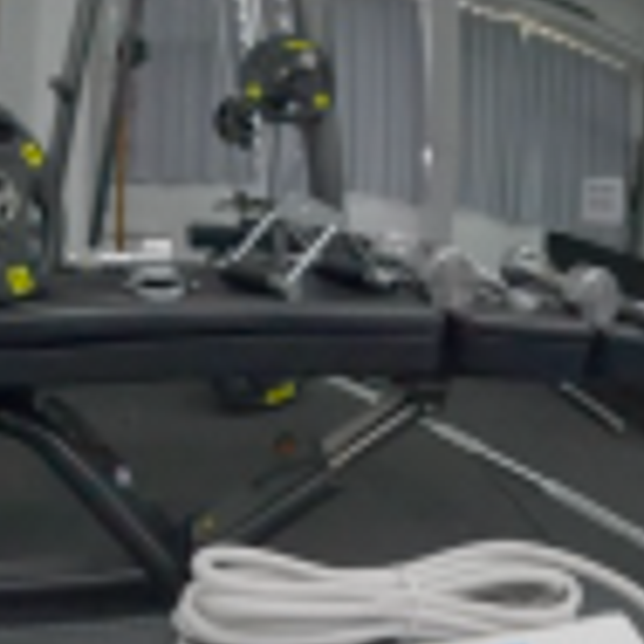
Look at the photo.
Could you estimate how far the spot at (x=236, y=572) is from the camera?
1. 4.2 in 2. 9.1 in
2. 9.1 in

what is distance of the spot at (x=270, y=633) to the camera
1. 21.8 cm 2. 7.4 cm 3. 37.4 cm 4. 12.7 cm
1. 21.8 cm

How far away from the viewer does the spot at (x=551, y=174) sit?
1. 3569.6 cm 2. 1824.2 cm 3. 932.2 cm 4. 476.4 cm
4. 476.4 cm

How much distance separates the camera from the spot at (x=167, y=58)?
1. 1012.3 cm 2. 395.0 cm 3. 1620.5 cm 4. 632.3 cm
2. 395.0 cm

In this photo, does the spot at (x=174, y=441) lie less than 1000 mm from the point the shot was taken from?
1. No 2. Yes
1. No

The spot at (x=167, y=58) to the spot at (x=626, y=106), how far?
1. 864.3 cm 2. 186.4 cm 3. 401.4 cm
3. 401.4 cm

